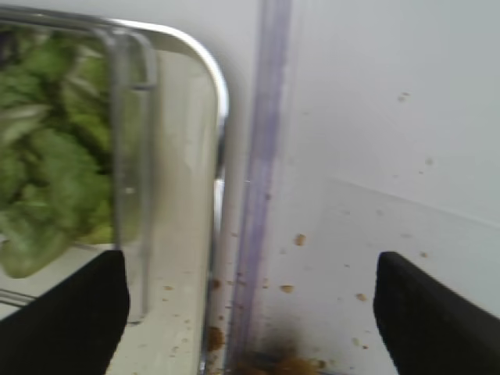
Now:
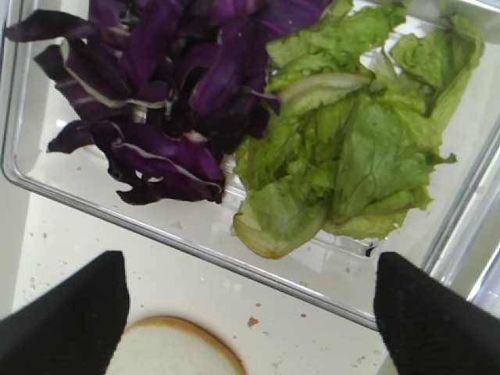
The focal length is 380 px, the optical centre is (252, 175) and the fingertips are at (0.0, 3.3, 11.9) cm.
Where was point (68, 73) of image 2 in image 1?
out of view
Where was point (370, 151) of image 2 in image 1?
[61, 170]
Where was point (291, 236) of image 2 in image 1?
[33, 254]
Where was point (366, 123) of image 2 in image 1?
[48, 146]
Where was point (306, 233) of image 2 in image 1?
[50, 249]
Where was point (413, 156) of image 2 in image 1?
[91, 169]
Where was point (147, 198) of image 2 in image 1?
out of view
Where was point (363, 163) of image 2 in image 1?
[57, 181]
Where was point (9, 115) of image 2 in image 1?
out of view
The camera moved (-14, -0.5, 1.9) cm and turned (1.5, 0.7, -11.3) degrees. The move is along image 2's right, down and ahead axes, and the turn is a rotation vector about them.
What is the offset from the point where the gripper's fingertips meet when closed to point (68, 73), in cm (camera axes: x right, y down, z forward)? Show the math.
In image 1: out of view, so can't triangulate
Depth by eye ≈ 17.6 cm
Right of the camera = (x - centre x) * depth / focal length = (68 - 252) * 17.6 / 380 = -8.5 cm
Down from the camera = (y - centre y) * depth / focal length = (73 - 175) * 17.6 / 380 = -4.7 cm
Offset = (right, down, depth) - fingertips = (-8.5, -4.7, 17.6) - (0.0, 3.3, 11.9) = (-8.5, -8.0, 5.7) cm
Between the fingers? no
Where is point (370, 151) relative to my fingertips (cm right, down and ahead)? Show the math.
In image 1: (61, 170)
Lens distortion: small
Without the rotation = (61, 170) rotated by (-1.5, -0.7, 11.3) degrees = (59, 142)
Parallax in x = 59 - 370 = -311 px
Pixels from centre = 59 - 252 = -193 px
Depth = (focal length * move right - pixels from centre * move ahead) / parallax = (380 * (-14) - (-193) * 1.9) / (-311) = (-5320 - (-366.7)) / (-311) = -4953.3 / (-311) = 15.9 cm
Right of the camera = (x - centre x) * depth / focal length = (370 - 252) * 15.9 / 380 = 4.9 cm
Down from the camera = (y - centre y) * depth / focal length = (151 - 175) * 15.9 / 380 = -1.0 cm
Offset = (right, down, depth) - fingertips = (4.9, -1.0, 15.9) - (0.0, 3.3, 11.9) = (4.9, -4.3, 4.0) cm
Between the fingers? no
